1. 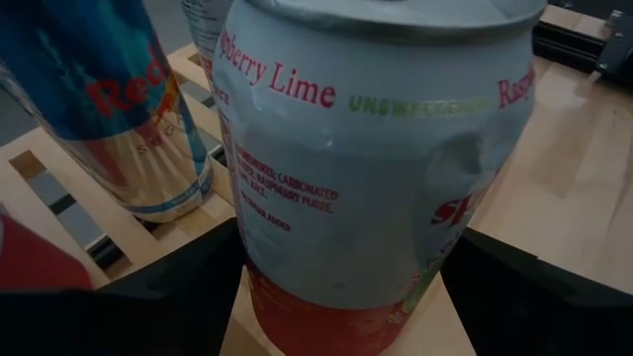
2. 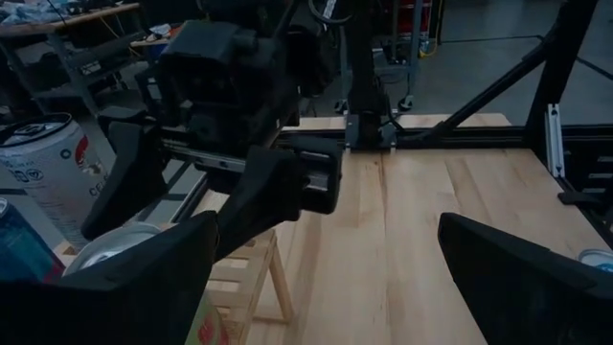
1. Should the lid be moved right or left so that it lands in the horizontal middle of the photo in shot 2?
Right
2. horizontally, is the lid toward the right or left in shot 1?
Right
